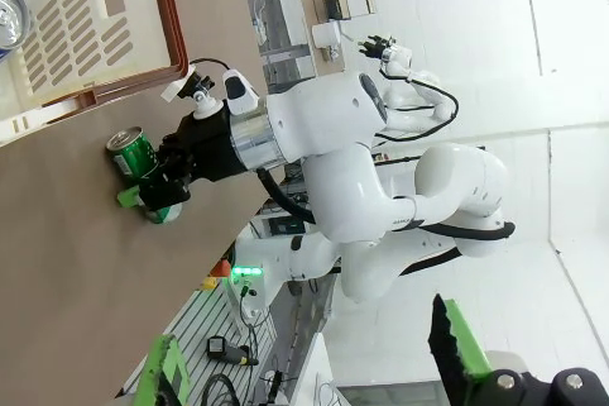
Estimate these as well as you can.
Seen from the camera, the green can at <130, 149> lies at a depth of 55.5 centimeters.
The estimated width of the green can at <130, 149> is 5.1 centimeters.
